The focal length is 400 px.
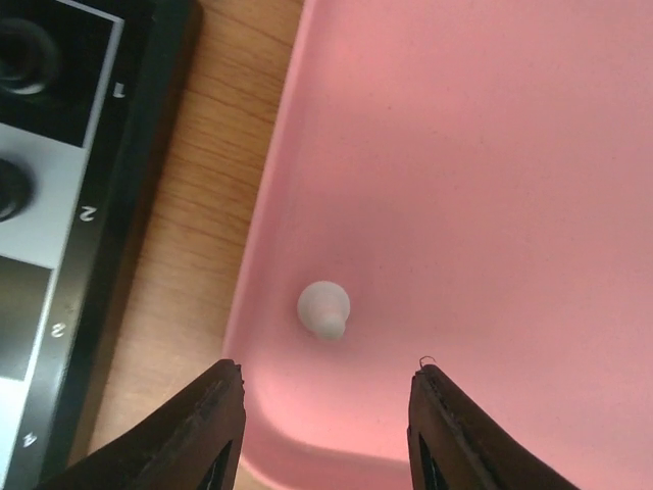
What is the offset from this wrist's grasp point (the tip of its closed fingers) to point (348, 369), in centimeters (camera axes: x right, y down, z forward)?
(0.6, 0.6, 3.1)

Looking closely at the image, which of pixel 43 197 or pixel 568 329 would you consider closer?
pixel 43 197

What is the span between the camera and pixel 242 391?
9.9 centimetres

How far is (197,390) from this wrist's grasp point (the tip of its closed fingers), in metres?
0.035

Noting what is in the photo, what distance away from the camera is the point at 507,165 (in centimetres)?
12.4

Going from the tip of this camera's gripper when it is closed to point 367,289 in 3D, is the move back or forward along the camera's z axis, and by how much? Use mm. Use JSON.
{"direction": "forward", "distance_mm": 29}

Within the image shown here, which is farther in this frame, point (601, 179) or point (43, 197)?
point (601, 179)

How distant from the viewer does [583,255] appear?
0.131 metres

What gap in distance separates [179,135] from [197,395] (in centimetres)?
7.7

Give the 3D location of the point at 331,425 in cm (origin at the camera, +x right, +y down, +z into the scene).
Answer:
(0.1, 5.8, 12.9)

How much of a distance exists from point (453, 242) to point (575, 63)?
6.7 centimetres

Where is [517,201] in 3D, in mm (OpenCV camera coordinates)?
(60, -14, 126)

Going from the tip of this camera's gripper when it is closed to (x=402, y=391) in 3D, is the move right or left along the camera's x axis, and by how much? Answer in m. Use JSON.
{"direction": "right", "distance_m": 0.024}

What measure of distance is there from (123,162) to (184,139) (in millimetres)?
21

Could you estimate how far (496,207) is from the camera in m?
0.125

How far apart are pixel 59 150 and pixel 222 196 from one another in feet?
0.138

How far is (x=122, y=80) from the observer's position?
9.7 centimetres

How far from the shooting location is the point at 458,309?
0.128 m

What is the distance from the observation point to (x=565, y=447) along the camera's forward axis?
0.139 m

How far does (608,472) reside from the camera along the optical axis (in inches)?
5.59

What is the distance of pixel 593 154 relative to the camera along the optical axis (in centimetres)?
12.7

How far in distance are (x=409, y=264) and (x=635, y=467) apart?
114 mm

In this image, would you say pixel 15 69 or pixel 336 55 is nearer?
pixel 15 69

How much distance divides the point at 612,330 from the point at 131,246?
156mm

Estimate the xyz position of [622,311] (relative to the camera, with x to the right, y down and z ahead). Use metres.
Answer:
(0.101, 0.023, 0.135)
